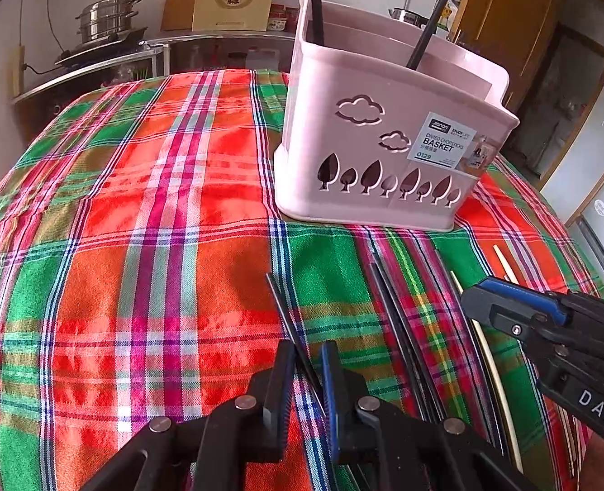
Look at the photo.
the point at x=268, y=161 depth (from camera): 8.6 in.
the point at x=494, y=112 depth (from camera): 4.8 in.
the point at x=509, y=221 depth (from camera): 9.4 in.
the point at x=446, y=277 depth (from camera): 6.7 in.
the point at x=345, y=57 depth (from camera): 4.2 in.
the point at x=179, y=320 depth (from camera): 4.8 in.
